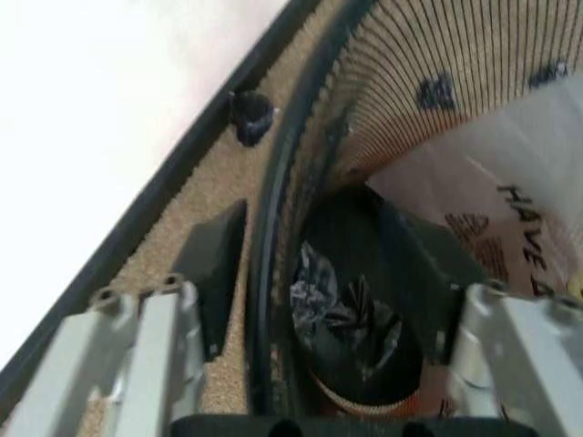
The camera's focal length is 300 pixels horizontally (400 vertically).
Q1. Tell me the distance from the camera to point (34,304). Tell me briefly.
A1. Roughly 24.8 centimeters from the viewpoint.

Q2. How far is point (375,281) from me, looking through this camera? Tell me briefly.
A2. I'd say 35.4 centimeters.

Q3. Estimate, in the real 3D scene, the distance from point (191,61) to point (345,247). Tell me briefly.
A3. It's about 22.4 centimeters.

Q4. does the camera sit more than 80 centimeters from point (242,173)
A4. no

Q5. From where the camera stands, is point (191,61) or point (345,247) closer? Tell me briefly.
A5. Looks like point (191,61).

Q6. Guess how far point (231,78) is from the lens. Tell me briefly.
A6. Approximately 30.7 centimeters.

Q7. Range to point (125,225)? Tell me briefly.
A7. Estimated at 29.2 centimeters.

